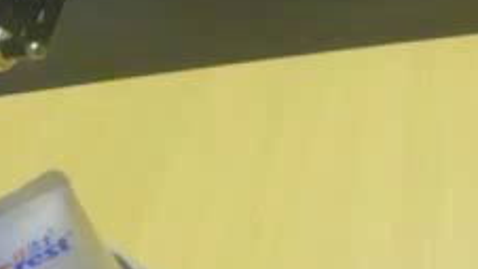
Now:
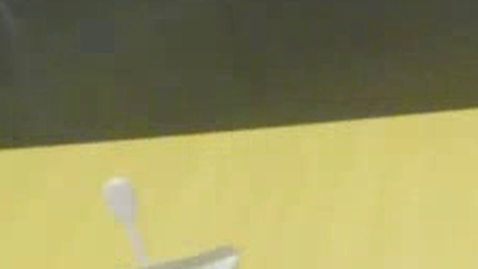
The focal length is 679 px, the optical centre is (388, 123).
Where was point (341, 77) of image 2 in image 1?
[355, 3]
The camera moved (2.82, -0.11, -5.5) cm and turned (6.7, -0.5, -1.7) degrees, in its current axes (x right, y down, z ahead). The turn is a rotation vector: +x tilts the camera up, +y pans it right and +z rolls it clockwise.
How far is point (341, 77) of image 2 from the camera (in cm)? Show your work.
In image 1: (355, 3)
Lens distortion: too large to triangulate
Depth ~ 75.6 cm
